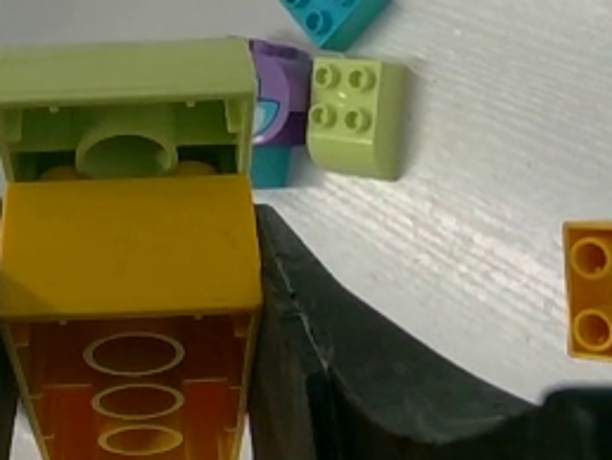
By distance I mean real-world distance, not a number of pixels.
The distance from point (292, 195) to point (328, 404) is 33.8 centimeters.
The z-distance from the camera to point (292, 195) is 41.2 centimeters.
Point (328, 404) has a depth from the camera of 7.5 centimeters.
In this image, the depth of point (409, 243) is roughly 38.2 centimeters.
The direct distance between point (32, 394) and point (577, 162) works out to 25.3 centimeters.
The camera is separated from point (32, 394) by 13.1 centimeters.
The nearer to the camera, of point (577, 162) and point (292, 280), is point (292, 280).
